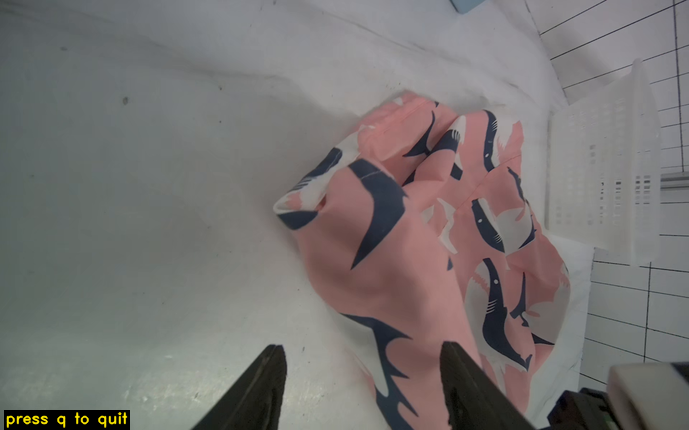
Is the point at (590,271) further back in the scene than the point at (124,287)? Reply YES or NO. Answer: YES
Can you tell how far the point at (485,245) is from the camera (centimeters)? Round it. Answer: 26 cm
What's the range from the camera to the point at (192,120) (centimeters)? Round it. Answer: 12 cm
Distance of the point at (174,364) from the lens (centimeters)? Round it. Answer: 12 cm
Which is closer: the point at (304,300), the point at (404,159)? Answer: the point at (304,300)
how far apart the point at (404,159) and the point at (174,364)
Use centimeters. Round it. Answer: 19 cm
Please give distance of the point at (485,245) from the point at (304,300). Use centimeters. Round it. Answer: 20 cm
